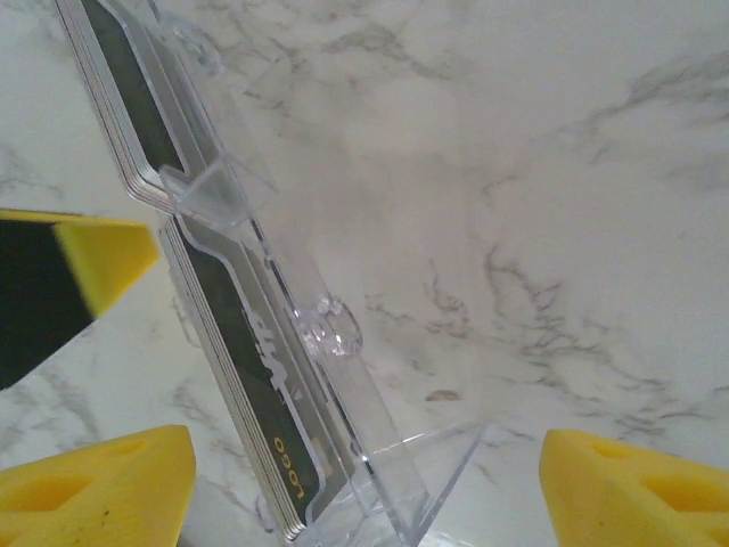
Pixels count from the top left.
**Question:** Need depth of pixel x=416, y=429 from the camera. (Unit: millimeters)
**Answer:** 190 mm

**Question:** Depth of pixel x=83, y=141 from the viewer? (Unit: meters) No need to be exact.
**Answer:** 0.29 m

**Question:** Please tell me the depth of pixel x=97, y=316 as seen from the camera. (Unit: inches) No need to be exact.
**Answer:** 6 in

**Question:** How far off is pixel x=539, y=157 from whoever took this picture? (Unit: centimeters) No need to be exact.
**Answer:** 17 cm

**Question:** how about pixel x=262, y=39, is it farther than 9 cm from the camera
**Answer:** yes

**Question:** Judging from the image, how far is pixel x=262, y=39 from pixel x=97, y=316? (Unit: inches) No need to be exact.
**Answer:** 6 in

